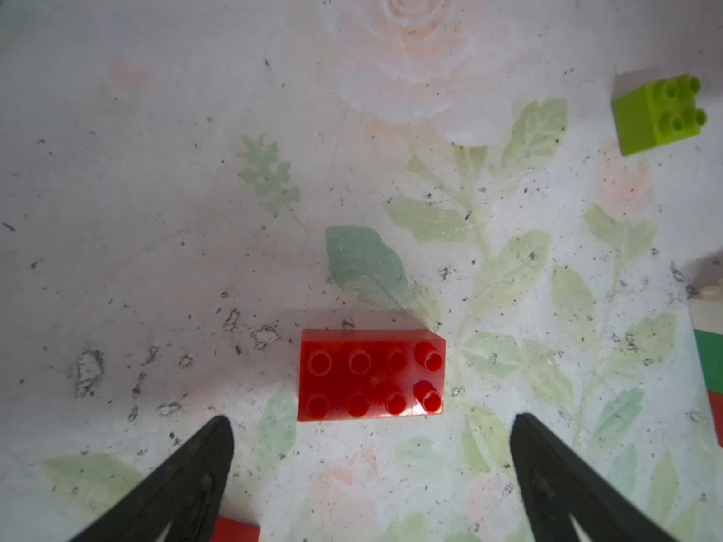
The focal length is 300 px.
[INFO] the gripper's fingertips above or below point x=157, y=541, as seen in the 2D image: above
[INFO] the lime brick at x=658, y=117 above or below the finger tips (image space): above
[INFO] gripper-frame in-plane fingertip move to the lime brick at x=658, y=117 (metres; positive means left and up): [-0.151, 0.079]
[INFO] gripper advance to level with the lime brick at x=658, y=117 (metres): 0.115
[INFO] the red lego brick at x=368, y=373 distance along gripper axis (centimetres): 3.3
